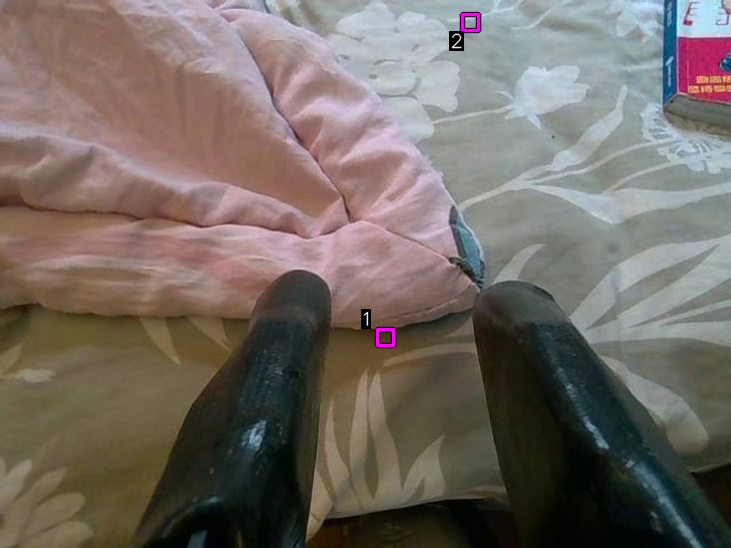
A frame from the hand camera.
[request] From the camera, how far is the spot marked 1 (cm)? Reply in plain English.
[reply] Its depth is about 20.2cm.
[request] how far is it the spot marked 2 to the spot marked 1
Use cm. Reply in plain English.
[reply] roughly 22.2cm
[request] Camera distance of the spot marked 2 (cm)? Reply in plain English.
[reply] I'd estimate 29.6cm.
